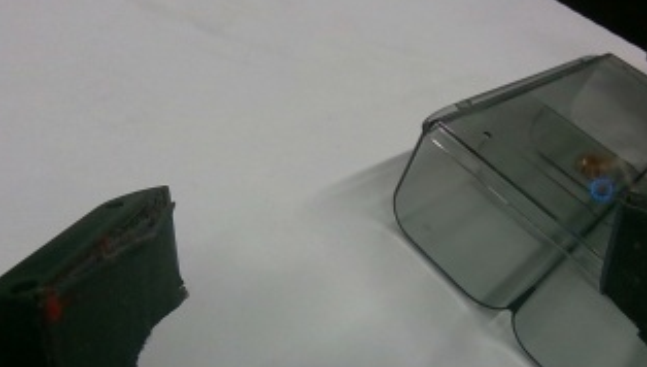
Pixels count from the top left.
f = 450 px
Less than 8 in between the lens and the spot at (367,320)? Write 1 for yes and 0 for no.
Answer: 1
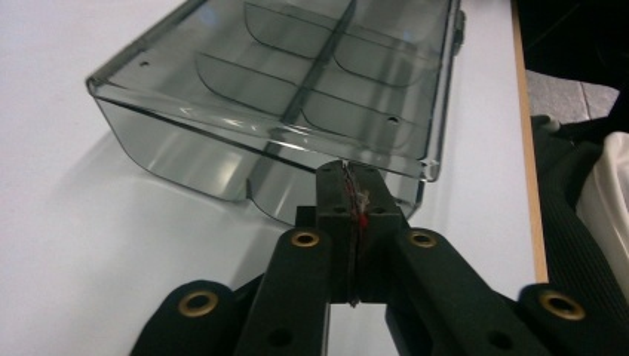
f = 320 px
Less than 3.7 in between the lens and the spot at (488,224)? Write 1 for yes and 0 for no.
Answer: 0
